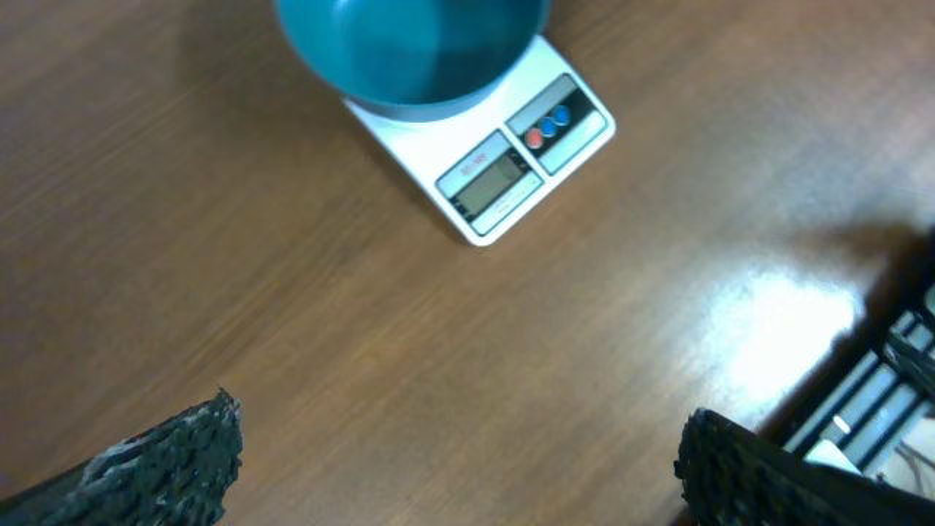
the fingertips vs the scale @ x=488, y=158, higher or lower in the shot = Lower.
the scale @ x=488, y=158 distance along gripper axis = 0.290 m.
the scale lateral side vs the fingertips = Right.
